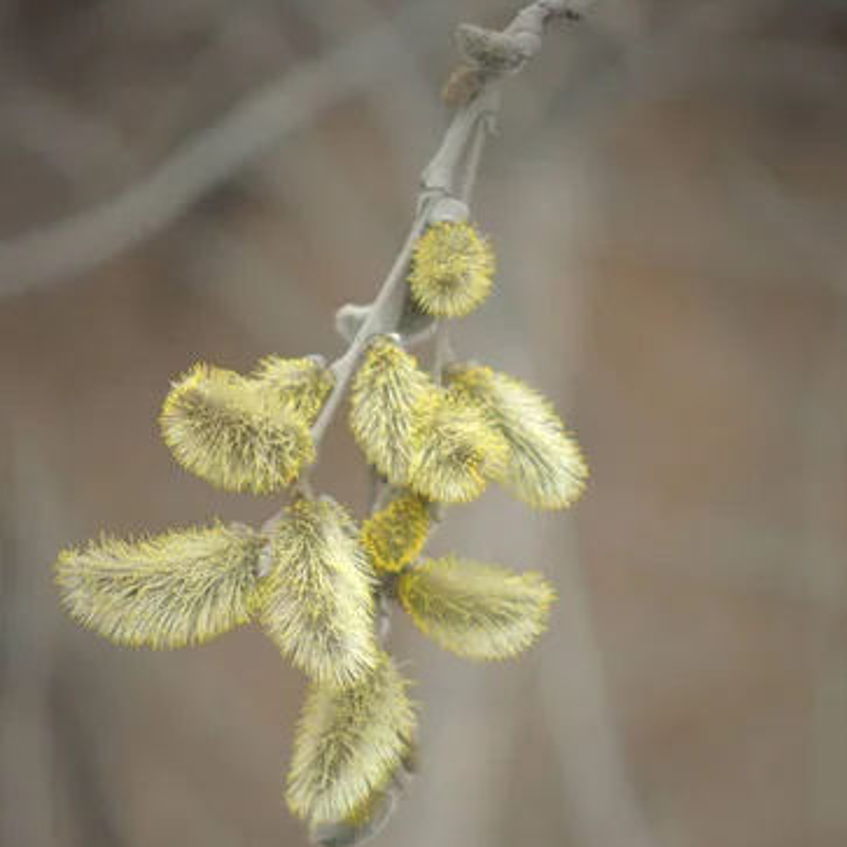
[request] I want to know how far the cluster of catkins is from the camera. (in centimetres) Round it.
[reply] 31 cm
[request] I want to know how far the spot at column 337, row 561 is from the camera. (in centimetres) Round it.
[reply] 31 cm
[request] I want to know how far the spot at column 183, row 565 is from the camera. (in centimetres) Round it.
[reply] 31 cm
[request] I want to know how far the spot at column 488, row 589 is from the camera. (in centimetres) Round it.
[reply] 33 cm
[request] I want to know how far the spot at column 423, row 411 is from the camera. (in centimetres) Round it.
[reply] 32 cm
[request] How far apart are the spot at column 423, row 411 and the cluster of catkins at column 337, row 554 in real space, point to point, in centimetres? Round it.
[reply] 3 cm
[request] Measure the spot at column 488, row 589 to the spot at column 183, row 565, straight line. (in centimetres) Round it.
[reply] 6 cm
